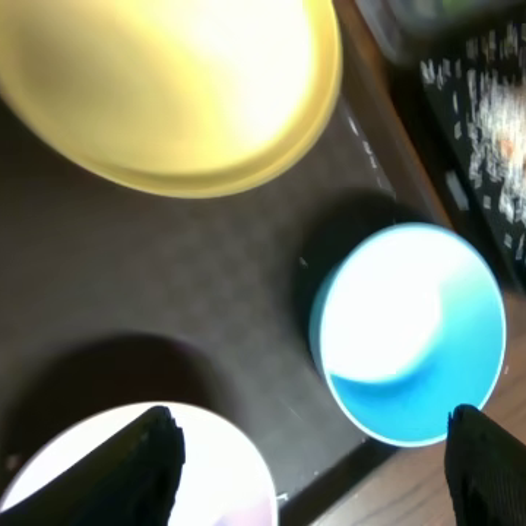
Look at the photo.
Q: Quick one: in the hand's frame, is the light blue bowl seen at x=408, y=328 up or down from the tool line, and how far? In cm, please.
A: down 9.5cm
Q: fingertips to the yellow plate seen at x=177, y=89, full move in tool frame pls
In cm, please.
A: left 7.0cm, up 4.4cm, forward 20.3cm
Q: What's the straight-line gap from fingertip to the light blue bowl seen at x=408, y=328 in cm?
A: 21.2cm
